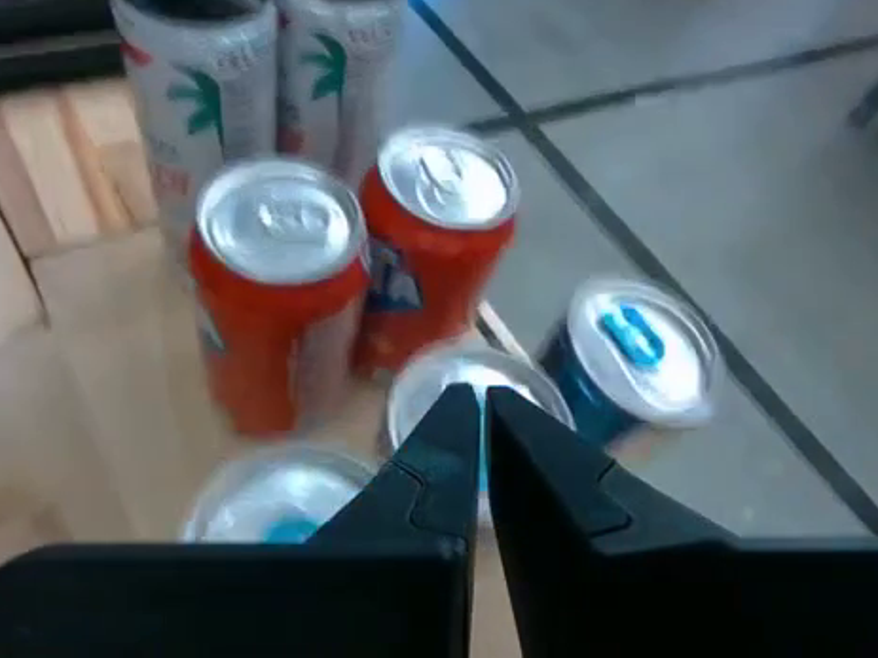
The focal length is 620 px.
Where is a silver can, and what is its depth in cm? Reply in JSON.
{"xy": [196, 21], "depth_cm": 20.8}
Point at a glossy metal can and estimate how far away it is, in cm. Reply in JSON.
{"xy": [630, 361], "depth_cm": 18.9}
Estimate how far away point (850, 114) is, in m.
2.386
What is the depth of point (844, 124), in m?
2.340
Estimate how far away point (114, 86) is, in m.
0.460
